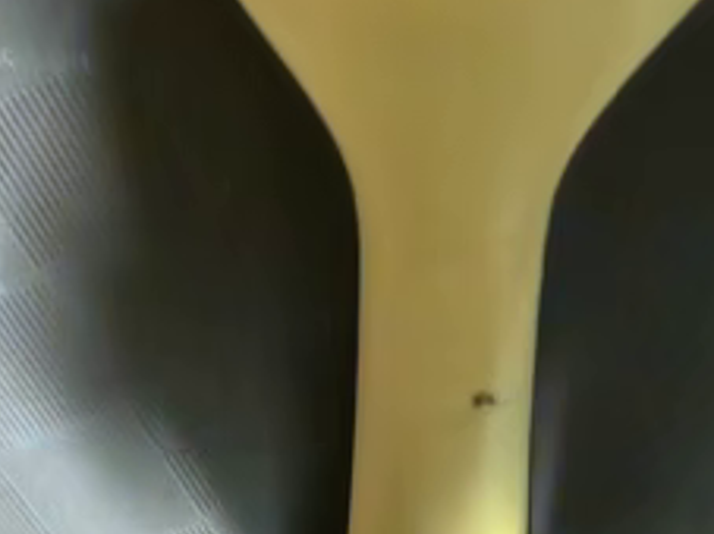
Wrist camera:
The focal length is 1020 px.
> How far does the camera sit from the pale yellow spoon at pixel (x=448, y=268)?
71 mm
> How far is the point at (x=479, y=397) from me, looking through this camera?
75 mm
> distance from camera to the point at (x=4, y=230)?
71 mm
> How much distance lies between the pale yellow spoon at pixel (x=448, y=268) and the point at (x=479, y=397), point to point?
11 mm
